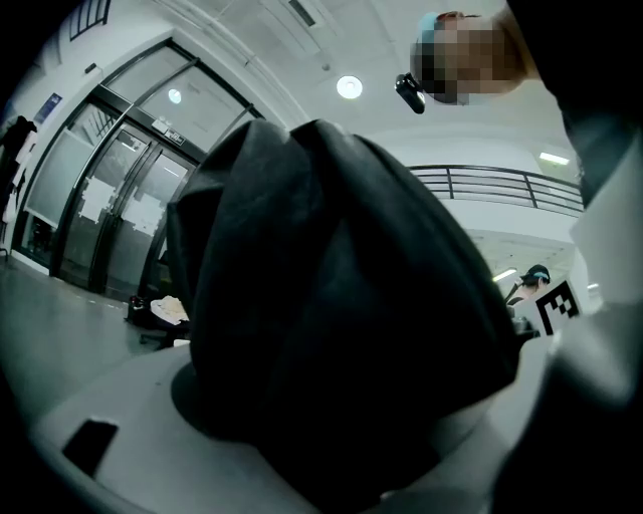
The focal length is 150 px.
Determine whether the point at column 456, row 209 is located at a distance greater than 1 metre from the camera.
yes
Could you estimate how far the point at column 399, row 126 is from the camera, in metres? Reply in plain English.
The point at column 399, row 126 appears at a camera distance of 2.470 metres.
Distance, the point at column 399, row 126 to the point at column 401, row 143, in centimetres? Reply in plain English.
The straight-line distance between the point at column 399, row 126 and the point at column 401, row 143 is 37.7 centimetres.
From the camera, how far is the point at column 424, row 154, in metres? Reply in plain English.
In this image, the depth of the point at column 424, row 154 is roughly 2.292 metres.
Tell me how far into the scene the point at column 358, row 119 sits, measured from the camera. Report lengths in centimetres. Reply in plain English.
From where the picture was taken, the point at column 358, row 119 is about 265.5 centimetres away.
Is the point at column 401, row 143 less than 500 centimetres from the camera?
yes
